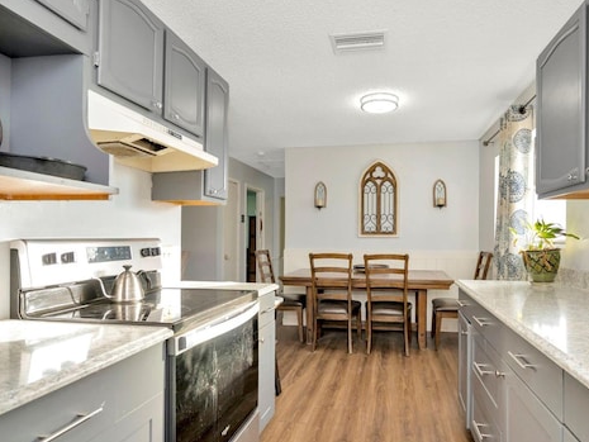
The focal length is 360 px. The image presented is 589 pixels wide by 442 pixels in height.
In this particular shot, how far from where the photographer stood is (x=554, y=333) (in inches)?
39.7

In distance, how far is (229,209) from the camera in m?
5.92

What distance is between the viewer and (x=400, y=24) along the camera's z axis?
2.03 metres

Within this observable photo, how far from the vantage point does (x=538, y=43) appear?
2.10 m

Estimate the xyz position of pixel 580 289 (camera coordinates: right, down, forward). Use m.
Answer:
(1.61, 0.38, 1.87)

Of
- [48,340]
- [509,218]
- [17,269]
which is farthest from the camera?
[509,218]

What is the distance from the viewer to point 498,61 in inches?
92.5

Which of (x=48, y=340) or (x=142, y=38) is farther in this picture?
(x=142, y=38)

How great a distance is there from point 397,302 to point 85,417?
3007mm

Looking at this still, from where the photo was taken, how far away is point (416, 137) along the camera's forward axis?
438 centimetres

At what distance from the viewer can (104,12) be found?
5.24 feet

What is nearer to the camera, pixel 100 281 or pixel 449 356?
pixel 100 281

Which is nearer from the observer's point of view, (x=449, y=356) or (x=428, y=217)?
(x=449, y=356)

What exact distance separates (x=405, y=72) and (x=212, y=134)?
144 cm

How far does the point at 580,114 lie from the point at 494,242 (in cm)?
248

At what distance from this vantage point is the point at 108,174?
145 cm

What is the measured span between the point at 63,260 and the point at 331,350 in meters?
2.74

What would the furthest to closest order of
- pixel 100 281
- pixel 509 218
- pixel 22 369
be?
pixel 509 218 > pixel 100 281 > pixel 22 369

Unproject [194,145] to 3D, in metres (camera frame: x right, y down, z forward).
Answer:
(-0.51, -0.39, 2.00)

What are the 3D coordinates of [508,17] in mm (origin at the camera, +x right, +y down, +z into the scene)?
(1151, -1090, 1875)

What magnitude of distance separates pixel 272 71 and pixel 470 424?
2.65m

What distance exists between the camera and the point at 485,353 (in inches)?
63.3

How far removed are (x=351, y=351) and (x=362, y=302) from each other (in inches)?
40.9
